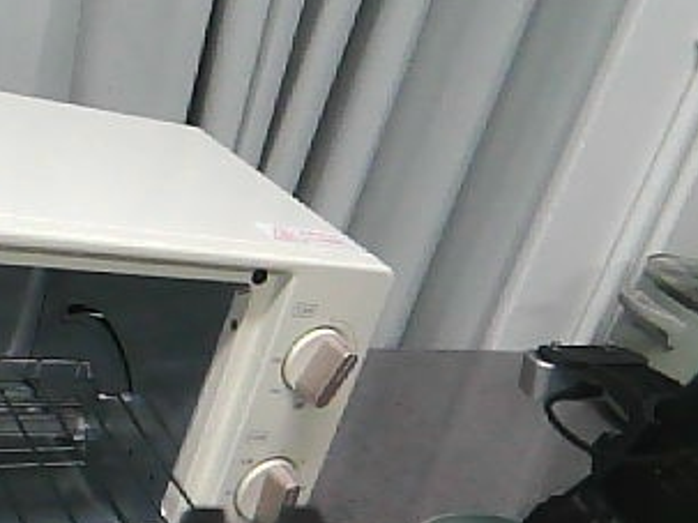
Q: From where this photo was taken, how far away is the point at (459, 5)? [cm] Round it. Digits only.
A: 94
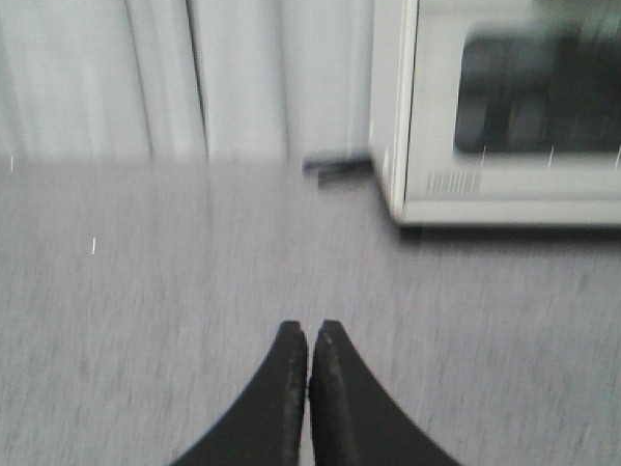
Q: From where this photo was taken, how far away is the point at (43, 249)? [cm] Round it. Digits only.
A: 41
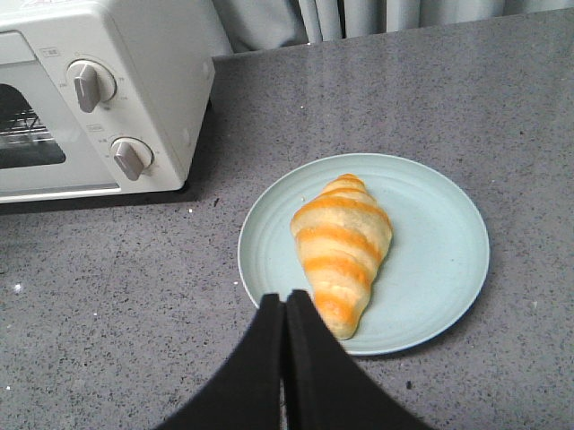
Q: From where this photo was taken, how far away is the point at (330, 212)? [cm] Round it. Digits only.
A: 35
